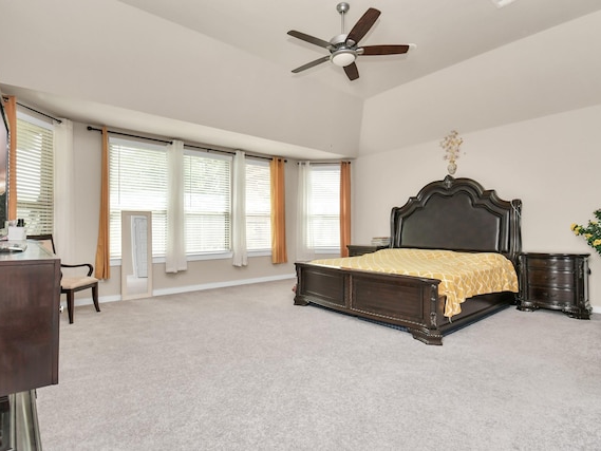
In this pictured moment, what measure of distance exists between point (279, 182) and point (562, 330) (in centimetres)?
471

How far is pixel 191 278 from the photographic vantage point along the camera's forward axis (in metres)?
5.59

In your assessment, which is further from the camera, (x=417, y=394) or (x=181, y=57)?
(x=181, y=57)

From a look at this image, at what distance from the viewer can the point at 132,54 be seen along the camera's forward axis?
3.53m

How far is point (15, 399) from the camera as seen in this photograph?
0.76 meters

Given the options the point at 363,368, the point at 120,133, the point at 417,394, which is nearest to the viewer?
the point at 417,394

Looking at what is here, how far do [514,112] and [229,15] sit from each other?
396 cm

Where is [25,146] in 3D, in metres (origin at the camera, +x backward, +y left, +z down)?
(-3.87, 3.21, -0.92)

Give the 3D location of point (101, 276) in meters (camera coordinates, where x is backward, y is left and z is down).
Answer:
(-4.63, 2.76, 0.70)

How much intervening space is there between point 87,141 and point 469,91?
5350 millimetres

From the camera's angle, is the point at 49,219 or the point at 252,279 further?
the point at 252,279

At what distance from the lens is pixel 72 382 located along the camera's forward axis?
2.26 m

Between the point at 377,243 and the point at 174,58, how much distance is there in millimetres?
4268

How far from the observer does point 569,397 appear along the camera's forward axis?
2.13 meters

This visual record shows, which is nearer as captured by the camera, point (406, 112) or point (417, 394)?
point (417, 394)

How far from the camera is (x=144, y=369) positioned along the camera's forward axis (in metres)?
2.50

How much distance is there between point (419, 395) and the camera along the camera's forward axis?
2.14 m

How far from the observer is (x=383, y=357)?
2.76 meters

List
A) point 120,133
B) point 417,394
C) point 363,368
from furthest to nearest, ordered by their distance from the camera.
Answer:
point 120,133
point 363,368
point 417,394

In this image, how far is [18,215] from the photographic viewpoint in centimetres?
383

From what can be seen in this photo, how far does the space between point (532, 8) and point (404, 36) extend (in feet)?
3.95

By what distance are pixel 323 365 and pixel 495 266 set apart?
2766 millimetres

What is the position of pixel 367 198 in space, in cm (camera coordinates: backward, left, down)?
(-687, -133, -55)
